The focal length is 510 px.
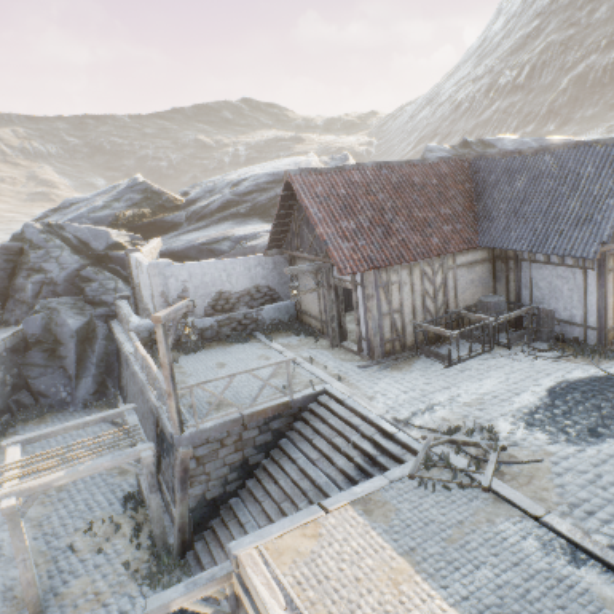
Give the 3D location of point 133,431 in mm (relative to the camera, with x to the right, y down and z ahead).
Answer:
(-4398, 3150, 14061)

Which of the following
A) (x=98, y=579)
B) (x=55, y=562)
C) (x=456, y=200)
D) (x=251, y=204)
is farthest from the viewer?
(x=251, y=204)

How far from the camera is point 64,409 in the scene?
2410 cm

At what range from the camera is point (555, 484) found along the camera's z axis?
9.03m

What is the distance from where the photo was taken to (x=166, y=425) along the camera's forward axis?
44.6 ft

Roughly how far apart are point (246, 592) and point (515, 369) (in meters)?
9.17

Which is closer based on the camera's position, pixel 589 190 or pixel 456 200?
pixel 589 190

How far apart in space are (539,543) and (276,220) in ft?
43.4

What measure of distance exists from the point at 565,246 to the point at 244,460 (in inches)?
415

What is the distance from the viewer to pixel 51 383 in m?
24.3

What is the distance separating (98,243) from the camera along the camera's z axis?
2741 cm

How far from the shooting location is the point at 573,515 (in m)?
8.21

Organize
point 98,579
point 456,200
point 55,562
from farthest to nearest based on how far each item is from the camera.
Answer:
point 456,200, point 55,562, point 98,579

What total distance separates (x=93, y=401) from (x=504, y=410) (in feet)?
60.9

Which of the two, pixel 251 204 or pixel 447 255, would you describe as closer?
pixel 447 255

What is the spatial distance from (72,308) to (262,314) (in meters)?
10.4

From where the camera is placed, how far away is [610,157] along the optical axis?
13826 mm

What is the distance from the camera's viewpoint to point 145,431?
17987 millimetres

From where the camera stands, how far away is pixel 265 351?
712 inches

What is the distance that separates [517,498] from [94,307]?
21.7m

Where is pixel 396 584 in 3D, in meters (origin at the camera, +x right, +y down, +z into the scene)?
(1.33, 3.96, 7.57)

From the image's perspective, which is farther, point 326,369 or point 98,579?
point 326,369

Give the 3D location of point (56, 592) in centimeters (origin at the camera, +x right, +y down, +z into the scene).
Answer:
(-581, 668, 1335)
